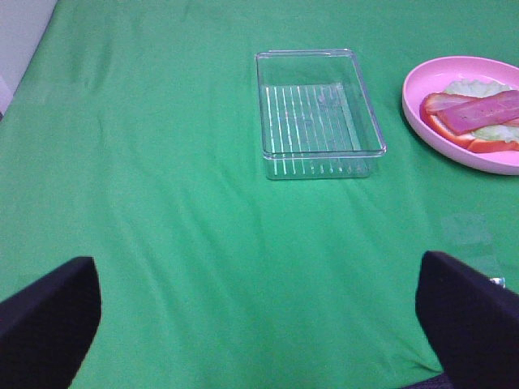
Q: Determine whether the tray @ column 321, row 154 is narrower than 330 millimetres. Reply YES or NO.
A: YES
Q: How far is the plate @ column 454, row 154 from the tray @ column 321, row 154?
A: 163 millimetres
